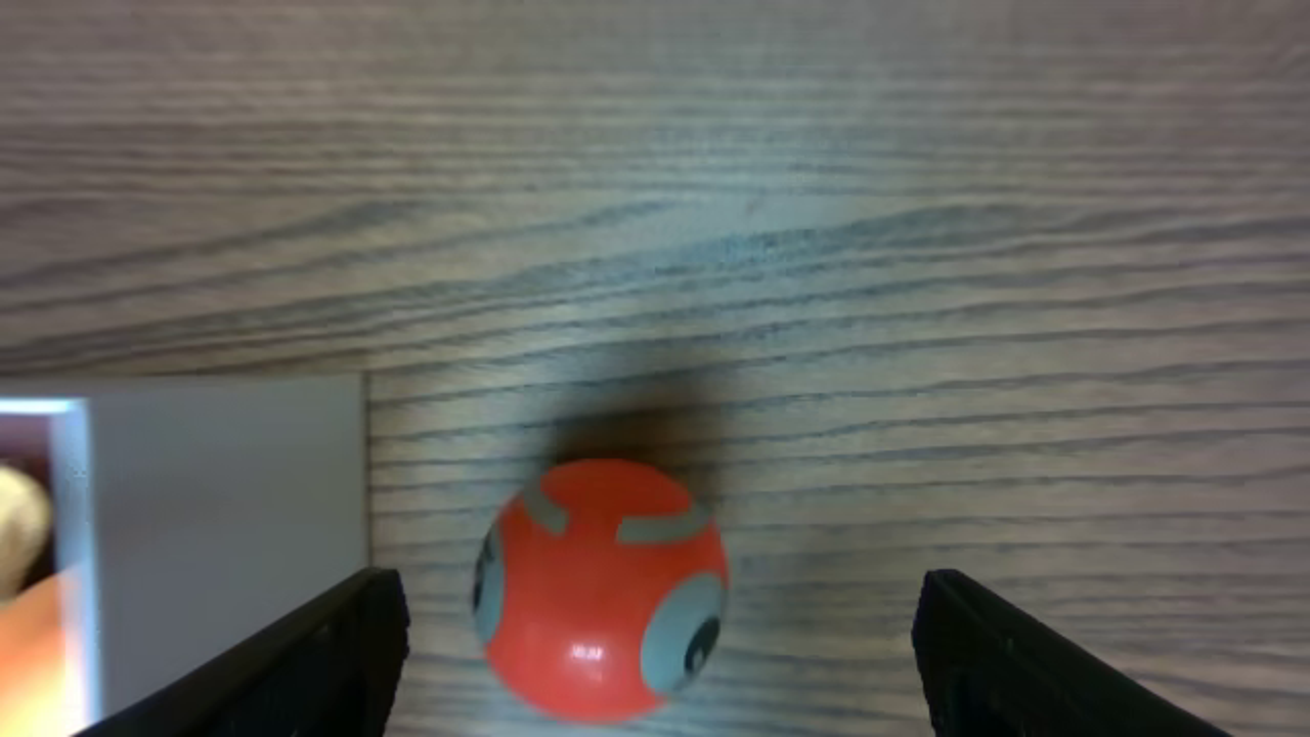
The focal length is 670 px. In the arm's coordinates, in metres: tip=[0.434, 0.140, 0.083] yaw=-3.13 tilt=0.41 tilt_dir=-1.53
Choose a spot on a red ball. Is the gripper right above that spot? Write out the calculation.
Red ball: at (602, 561)
Where the gripper would land: (651, 532)
Gap right in the picture ≈ -0.009 m
Gap up in the picture ≈ -0.005 m
Picture right, in the arm's axes = (cos(yaw), sin(yaw)) = (cos(-3.13), sin(-3.13)) = (-1.000, -0.012)
Picture up, in the arm's axes = (-sin(yaw), cos(yaw)) = (0.012, -1.000)
Move = gap right × picture right + gap up × picture up = -0.009 × (-1.000, -0.012) + (-0.005) × (0.012, -1.000) = (0.009, 0.005) m
Target = tip + move = (0.434, 0.140) + (0.009, 0.005) = (0.443, 0.145) m
Length of the move = √(0.009² + 0.005²) = 0.010 m
Lined up (within 0.02 m)? 0.010 < 0.02, so yes
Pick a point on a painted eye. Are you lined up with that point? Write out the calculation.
Painted eye: at (680, 637)
Where the gripper would land: (651, 532)
Gap right in the picture ≈ 0.006 m
Gap up in the picture ≈ -0.021 m
Picture right, in the arm's axes = (cos(yaw), sin(yaw)) = (cos(-3.13), sin(-3.13)) = (-1.000, -0.012)
Picture up, in the arm's axes = (-sin(yaw), cos(yaw)) = (0.012, -1.000)
Move = gap right × picture right + gap up × picture up = 0.006 × (-1.000, -0.012) + (-0.021) × (0.012, -1.000) = (-0.006, 0.021) m
Target = tip + move = (0.434, 0.140) + (-0.006, 0.021) = (0.428, 0.161) m
Length of the move = √((-0.006)² + 0.021²) = 0.022 m
Lined up (within 0.02 m)? 0.022 ≥ 0.02, so no
